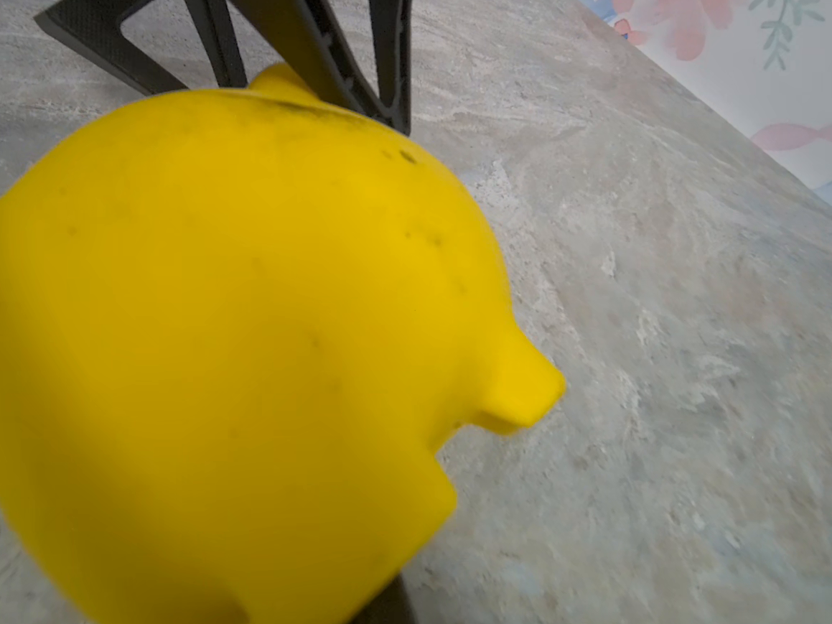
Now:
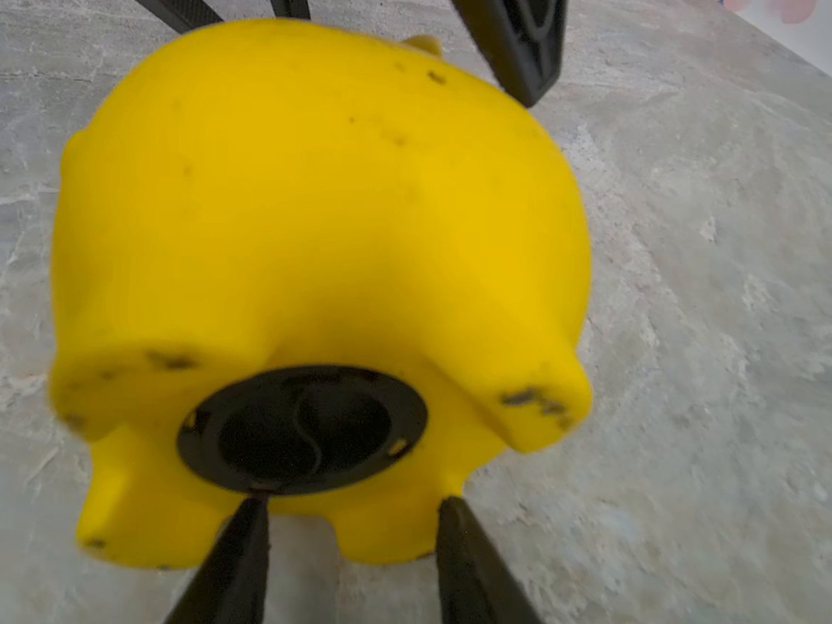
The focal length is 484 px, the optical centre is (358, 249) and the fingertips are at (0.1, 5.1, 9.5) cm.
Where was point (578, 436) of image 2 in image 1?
[484, 488]
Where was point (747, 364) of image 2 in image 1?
[639, 399]
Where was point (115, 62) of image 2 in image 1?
out of view
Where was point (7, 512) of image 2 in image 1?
out of view
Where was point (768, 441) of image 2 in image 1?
[656, 476]
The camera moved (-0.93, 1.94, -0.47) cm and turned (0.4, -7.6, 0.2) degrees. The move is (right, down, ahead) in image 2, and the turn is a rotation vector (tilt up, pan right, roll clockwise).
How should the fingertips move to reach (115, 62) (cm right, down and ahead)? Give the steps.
In image 1: out of view, so can't triangulate
Estimated depth: about 21.5 cm
Right of the camera: about -10.8 cm
Down from the camera: about -7.7 cm
Offset = (right, down, depth) - fingertips = (-10.8, -7.7, 21.5) - (0.1, 5.1, 9.5) = (-10.9, -12.8, 12.0) cm
Between the fingers? no
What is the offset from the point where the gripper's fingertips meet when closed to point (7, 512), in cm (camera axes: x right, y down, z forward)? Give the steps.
In image 1: out of view, so can't triangulate
Estimated depth: about 11.6 cm
Right of the camera: about -8.4 cm
Down from the camera: about 5.9 cm
Offset = (right, down, depth) - fingertips = (-8.4, 5.9, 11.6) - (0.1, 5.1, 9.5) = (-8.5, 0.8, 2.1) cm
Between the fingers? no
